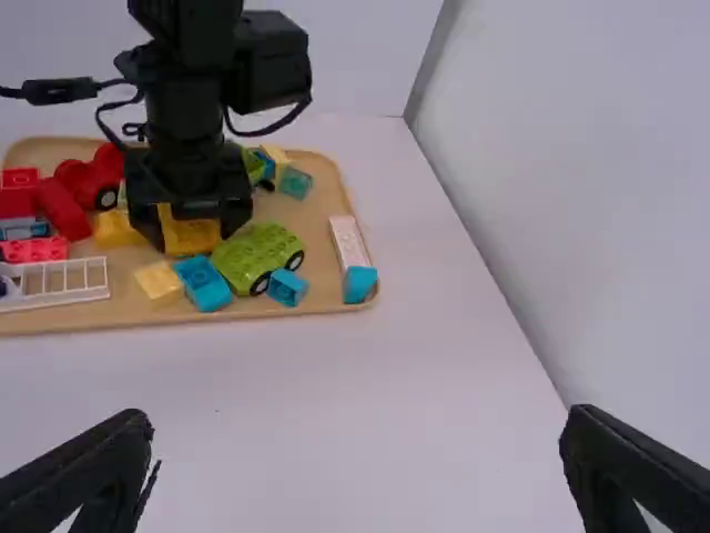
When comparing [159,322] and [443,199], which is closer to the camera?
[159,322]

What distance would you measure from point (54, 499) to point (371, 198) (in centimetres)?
55.5

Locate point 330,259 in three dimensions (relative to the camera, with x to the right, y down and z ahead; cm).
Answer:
(-3.0, -1.4, 50.0)

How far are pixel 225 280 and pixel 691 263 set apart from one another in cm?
41.5

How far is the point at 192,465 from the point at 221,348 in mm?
104

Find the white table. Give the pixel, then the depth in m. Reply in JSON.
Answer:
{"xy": [332, 412], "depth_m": 0.385}

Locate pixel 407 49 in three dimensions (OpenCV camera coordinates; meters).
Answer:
(0.080, -0.348, 0.677)

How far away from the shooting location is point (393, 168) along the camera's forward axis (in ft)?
2.17

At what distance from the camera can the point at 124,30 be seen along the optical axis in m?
0.56

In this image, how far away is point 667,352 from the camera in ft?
1.25

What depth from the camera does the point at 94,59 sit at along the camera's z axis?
1.880ft

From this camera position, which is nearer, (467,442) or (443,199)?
(467,442)

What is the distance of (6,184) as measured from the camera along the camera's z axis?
0.42 meters

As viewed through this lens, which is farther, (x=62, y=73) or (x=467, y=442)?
(x=62, y=73)

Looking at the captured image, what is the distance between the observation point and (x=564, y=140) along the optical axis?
1.570 ft

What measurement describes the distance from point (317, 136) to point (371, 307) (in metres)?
0.32

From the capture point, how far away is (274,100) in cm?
34.7

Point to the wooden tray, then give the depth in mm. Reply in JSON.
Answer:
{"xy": [318, 204], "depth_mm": 555}

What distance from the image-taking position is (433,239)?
1.895 ft
